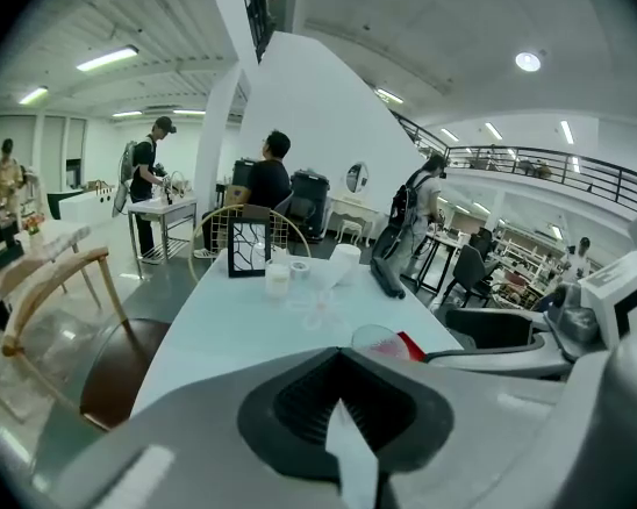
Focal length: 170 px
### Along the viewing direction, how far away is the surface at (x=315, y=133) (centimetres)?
approximately 261.3 centimetres

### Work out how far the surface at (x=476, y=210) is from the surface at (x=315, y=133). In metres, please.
approximately 4.362 metres

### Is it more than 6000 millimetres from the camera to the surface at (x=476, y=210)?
no

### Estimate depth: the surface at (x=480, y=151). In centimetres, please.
approximately 301.2 centimetres

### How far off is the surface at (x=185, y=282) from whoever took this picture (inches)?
approximately 55.8 inches

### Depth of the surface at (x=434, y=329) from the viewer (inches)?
approximately 14.7 inches

